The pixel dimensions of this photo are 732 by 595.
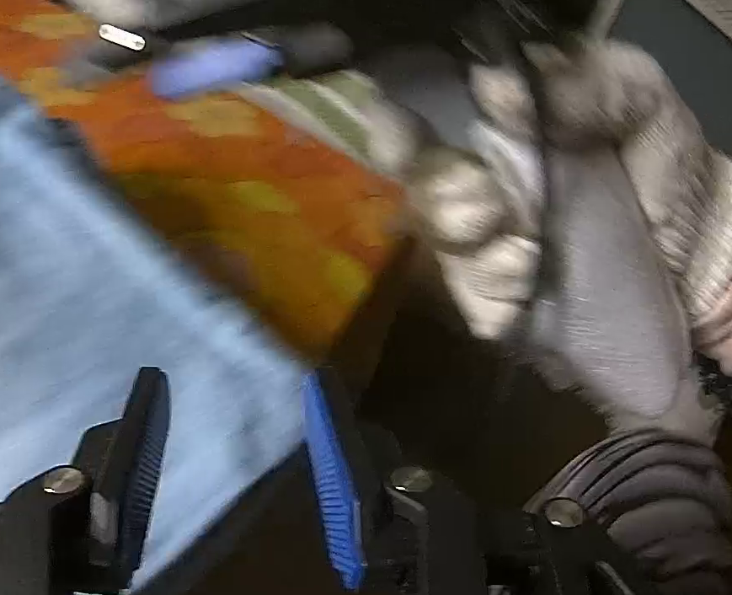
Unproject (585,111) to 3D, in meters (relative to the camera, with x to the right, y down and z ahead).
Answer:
(0.073, -0.055, 0.148)

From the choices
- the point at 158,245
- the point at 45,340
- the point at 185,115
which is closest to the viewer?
the point at 45,340

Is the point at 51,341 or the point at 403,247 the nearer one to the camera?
the point at 51,341

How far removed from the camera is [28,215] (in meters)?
0.179

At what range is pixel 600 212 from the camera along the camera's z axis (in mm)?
161

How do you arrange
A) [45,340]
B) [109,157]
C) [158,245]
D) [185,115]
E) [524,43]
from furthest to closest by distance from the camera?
[185,115] > [109,157] > [158,245] > [45,340] > [524,43]

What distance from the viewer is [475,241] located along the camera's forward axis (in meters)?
0.167

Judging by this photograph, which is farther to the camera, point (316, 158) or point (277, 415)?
point (316, 158)

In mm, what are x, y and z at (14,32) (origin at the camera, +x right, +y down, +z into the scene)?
(-305, -239, 343)

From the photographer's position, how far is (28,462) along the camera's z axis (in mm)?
132

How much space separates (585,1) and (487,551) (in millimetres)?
132

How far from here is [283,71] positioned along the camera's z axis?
0.211 m

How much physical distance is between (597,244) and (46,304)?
0.647 ft

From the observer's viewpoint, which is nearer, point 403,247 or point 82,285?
point 82,285

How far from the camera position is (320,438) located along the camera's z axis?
0.334 ft

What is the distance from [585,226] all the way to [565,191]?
0.044ft

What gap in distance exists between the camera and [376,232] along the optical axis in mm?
358

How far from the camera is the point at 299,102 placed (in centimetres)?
42.9

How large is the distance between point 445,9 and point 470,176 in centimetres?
5.3

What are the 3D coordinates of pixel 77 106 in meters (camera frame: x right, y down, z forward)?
(-0.202, -0.136, 0.311)

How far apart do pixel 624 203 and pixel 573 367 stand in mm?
60

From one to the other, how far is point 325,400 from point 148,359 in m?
0.097

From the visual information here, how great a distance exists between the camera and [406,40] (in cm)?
13.9
